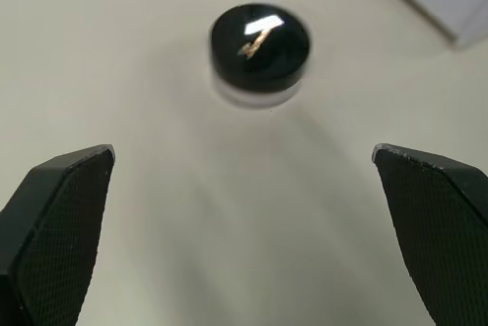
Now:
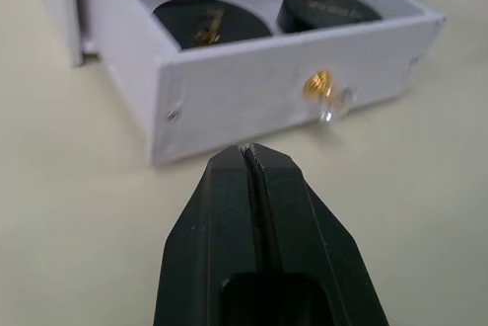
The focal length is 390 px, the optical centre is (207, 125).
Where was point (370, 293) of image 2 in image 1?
on the gripper
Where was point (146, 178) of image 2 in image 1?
[433, 58]
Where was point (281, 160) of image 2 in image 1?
on the gripper
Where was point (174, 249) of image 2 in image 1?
on the gripper
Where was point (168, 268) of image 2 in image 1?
on the gripper
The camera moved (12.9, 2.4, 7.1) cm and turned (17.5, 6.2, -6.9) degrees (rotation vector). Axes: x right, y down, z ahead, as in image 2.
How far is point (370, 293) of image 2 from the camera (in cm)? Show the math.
Match in image 1: it moves with the camera, so can't triangulate
Depth by eye ≈ 5.8 cm
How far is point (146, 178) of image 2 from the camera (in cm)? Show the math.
Match in image 1: (433, 58)
Lens distortion: small
Corrected for the turn = (433, 58) rotated by (-17.5, -6.2, 6.9) degrees = (380, 202)
Shift in x = 380 - 146 = 234 px
Pixels from centre = 380 - 207 = 173 px
Depth = (focal length · move right - pixels from centre · move ahead) / shift = (390 · 12.9 - 173 · 7.1) / 234 = (5031 - 1228.3) / 234 = 3802.7 / 234 = 16.3 cm
